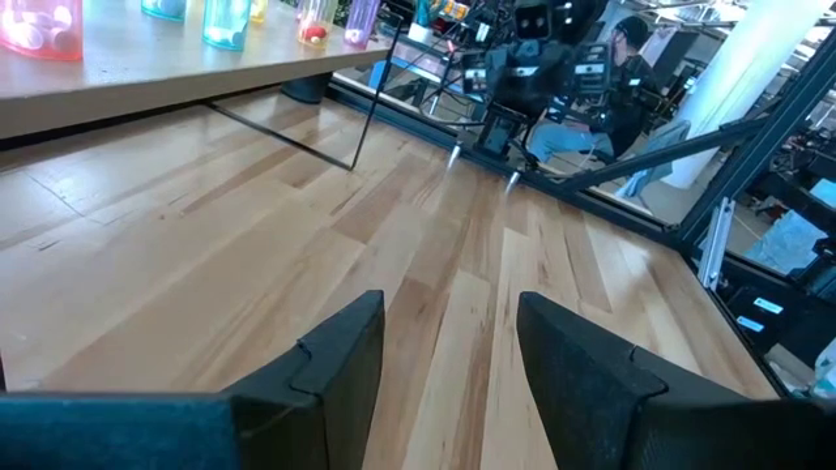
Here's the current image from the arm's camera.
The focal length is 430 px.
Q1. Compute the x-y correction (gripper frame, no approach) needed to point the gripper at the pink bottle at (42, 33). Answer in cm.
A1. 13.6 cm to the left, 7.2 cm up

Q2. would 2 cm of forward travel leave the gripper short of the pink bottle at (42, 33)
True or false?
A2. true

